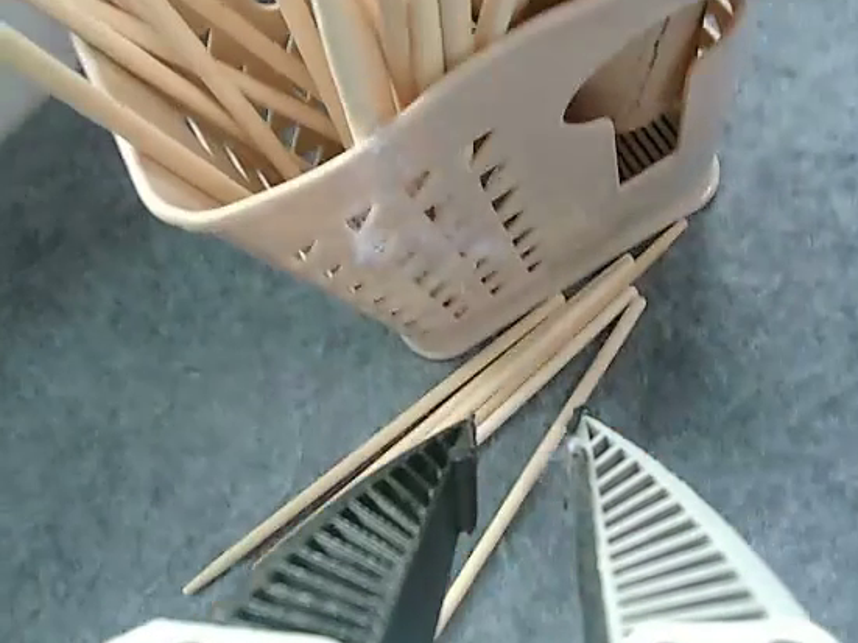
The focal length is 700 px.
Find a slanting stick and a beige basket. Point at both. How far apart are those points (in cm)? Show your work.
Slanting stick: pixel (371, 447), depth: about 27.9 cm
Beige basket: pixel (483, 203), depth: about 18.0 cm
Gap across the image: about 9.3 cm
Depth gap = 27.9 - 18.0 = 9.9 cm
Straight-line distance = sqrt(gap across the image^2 + depth gap^2) = sqrt(9.3^2 + 9.9^2) = 13.6 cm
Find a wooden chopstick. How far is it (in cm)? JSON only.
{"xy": [19, 53], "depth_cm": 12.2}
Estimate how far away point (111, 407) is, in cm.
31.4
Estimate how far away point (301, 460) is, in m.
0.29
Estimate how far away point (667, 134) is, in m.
0.21
